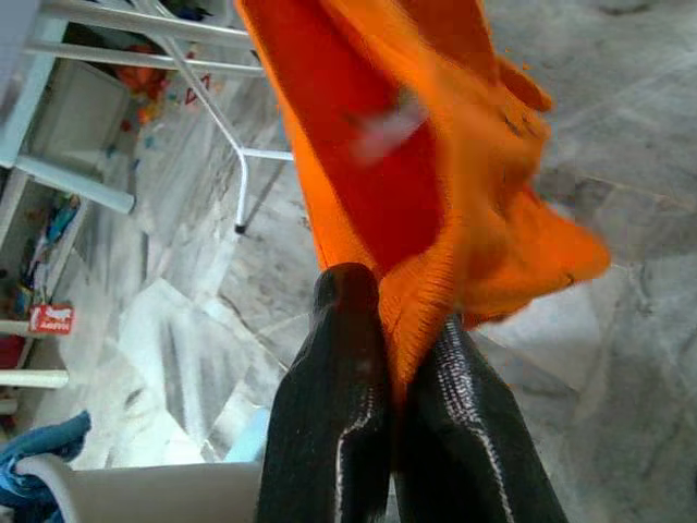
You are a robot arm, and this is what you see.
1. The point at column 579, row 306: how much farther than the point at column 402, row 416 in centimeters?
Around 63.0 centimetres
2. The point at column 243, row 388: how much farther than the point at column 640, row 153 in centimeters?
Around 37.7 centimetres
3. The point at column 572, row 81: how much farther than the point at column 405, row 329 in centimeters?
Around 73.4 centimetres
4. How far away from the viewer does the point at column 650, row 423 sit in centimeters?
Around 60.6 centimetres
